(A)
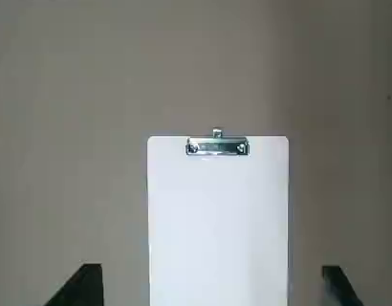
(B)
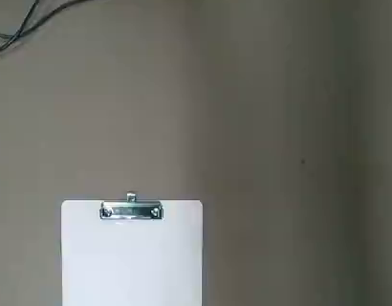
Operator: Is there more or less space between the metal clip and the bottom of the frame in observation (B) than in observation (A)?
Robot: Less
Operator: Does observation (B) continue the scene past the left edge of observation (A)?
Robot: No
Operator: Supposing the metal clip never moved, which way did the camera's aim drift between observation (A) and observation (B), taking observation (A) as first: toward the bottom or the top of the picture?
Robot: The top
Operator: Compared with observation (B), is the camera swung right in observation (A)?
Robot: No
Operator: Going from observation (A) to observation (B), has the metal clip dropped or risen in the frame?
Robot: Dropped
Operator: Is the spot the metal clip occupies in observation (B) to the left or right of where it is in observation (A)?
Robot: Left
